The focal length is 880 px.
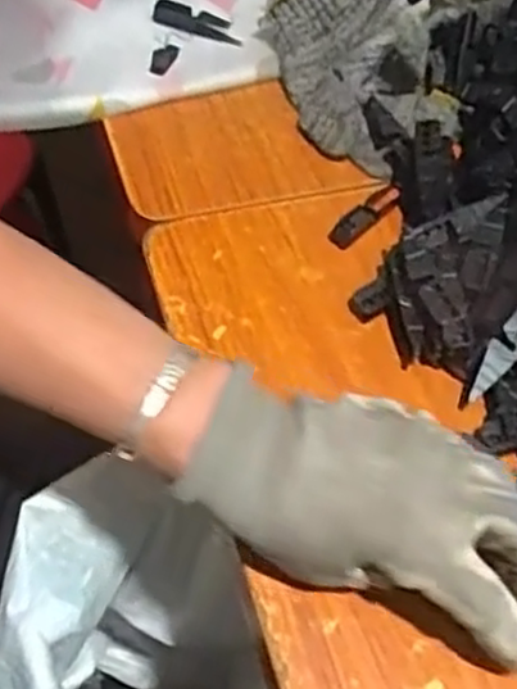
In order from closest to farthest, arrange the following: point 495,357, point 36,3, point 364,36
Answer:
point 495,357 → point 364,36 → point 36,3

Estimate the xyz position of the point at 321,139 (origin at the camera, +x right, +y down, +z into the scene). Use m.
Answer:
(0.040, -0.132, 0.556)

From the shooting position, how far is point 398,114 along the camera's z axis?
1.854 feet

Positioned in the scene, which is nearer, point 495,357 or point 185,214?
point 495,357

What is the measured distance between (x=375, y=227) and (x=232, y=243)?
89 mm

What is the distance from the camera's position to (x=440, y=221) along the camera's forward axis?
51.3cm

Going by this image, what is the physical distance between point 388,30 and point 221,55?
114mm

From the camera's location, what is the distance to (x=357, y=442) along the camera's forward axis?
37.7cm

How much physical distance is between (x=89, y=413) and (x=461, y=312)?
20.5cm

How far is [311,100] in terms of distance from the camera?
0.568 m

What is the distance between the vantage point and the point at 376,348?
49.1 cm

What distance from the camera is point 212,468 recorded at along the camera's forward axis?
37.1 centimetres

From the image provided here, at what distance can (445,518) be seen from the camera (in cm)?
36.3

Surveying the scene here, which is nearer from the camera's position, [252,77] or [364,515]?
[364,515]

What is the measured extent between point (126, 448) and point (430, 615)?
158mm

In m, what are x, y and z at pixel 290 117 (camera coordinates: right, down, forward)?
(0.021, -0.152, 0.575)

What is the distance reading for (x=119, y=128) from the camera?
0.547m

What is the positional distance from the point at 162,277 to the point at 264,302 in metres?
0.060

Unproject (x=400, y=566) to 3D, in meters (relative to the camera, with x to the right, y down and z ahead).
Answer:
(0.056, 0.087, 0.361)

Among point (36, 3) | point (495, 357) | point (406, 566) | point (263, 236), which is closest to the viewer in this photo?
point (406, 566)

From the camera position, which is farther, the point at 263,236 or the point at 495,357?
the point at 263,236

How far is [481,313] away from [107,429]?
0.218m

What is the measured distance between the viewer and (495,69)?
0.553 m
